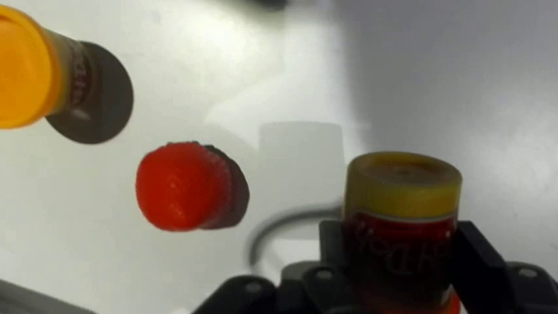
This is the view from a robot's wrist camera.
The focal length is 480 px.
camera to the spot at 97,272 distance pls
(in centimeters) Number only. 27.4
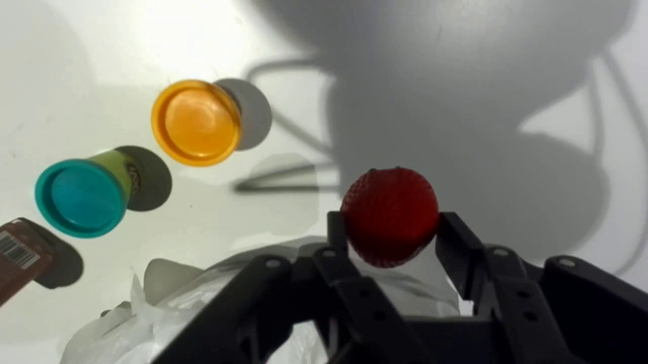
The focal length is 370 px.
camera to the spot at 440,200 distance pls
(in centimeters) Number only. 30.2
